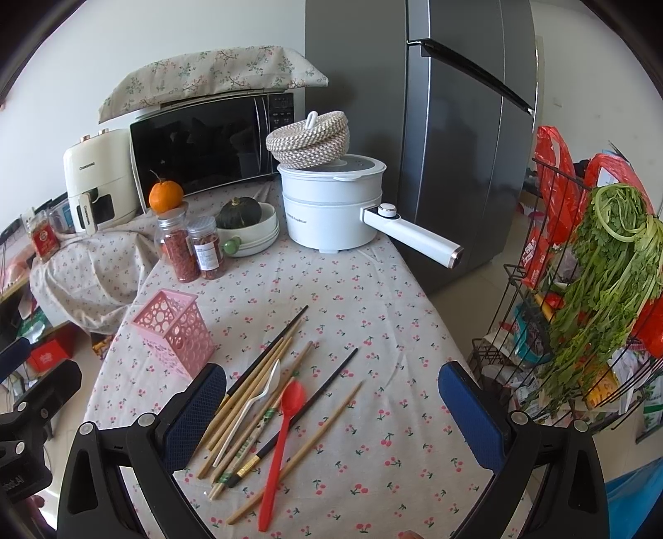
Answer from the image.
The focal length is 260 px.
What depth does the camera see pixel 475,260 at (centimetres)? 95.8 centimetres.
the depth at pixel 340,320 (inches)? 15.8 inches.
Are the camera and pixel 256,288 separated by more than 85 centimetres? No.
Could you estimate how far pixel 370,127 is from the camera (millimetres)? 596 millimetres.
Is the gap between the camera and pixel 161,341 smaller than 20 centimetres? No.
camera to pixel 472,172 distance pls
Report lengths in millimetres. 630 millimetres.
